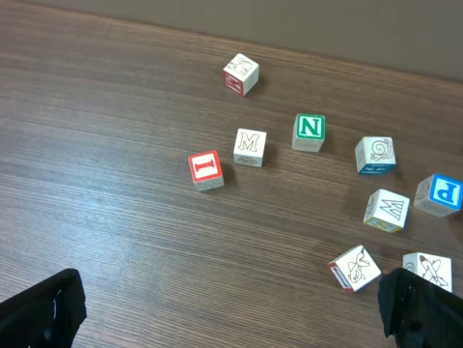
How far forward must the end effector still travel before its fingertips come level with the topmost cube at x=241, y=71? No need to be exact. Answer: ~304mm.
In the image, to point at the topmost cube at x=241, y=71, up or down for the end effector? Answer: Up.
